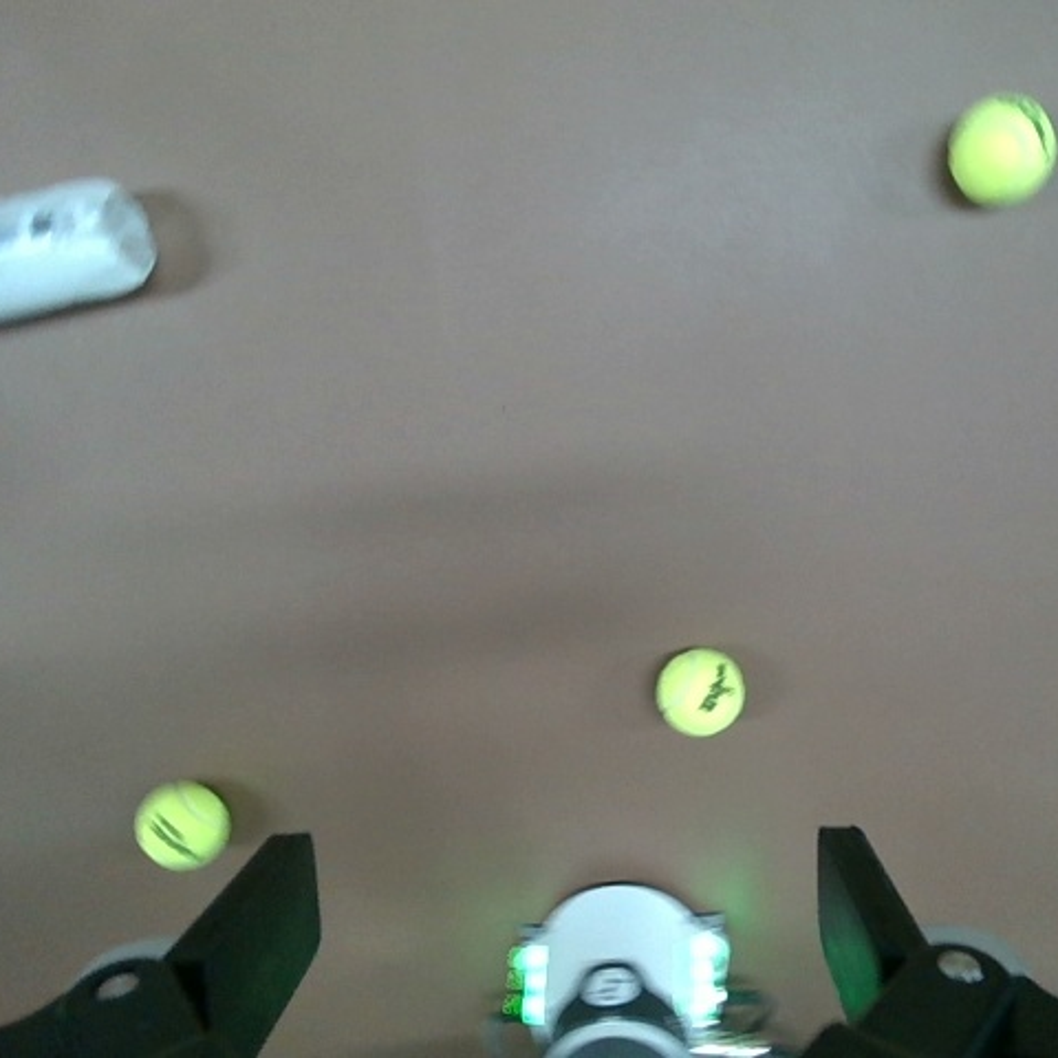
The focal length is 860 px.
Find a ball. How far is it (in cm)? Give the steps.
Location: (1003, 148)
Edges: (985, 100), (1018, 201)
Size in the image = √((1018 - 985)² + (201 - 100)²) = 106 px
True size ≈ 7.0 cm
Distance = focal length · true size / size in the image = 860 · 7.0 / 106 = 56.8 cm
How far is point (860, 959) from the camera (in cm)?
12.4
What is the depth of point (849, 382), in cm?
66.3
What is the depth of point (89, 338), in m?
0.67
